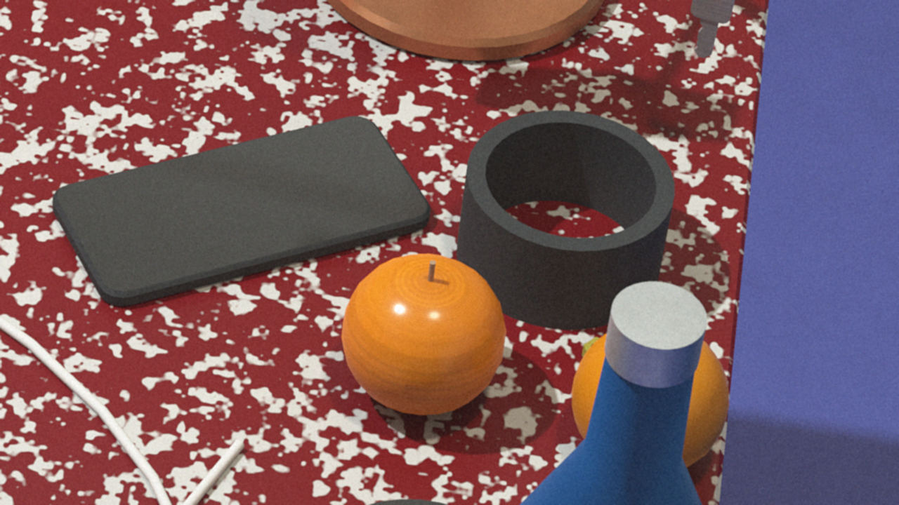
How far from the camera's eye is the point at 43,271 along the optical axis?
1.431 m

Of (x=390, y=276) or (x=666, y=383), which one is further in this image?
(x=390, y=276)

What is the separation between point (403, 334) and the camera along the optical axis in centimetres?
134.6

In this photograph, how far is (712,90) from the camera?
5.132ft

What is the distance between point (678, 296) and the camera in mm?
1018

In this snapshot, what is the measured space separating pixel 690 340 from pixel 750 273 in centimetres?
177.2

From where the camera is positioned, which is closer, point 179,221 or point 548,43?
point 179,221

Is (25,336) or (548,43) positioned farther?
(548,43)

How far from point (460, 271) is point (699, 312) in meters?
0.360

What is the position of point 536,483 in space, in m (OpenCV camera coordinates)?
(0.036, 0.097, 1.366)

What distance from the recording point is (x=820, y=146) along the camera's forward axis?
2896 mm

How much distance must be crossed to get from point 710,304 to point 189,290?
0.762 ft

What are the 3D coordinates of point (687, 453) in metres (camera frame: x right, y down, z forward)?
(0.099, 0.083, 1.347)

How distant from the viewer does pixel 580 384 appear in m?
1.354

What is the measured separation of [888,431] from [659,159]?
4.061ft

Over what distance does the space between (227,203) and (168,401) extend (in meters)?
0.119

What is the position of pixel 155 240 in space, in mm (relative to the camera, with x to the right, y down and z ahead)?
(-130, -5, 1440)

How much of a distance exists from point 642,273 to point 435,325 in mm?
126

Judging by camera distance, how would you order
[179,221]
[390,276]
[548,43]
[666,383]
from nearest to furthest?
[666,383] < [390,276] < [179,221] < [548,43]

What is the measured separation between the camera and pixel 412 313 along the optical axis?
4.420ft

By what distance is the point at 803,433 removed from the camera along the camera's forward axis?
2.635 metres

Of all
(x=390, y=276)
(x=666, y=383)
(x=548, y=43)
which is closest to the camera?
(x=666, y=383)

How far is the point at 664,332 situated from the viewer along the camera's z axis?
1.006m
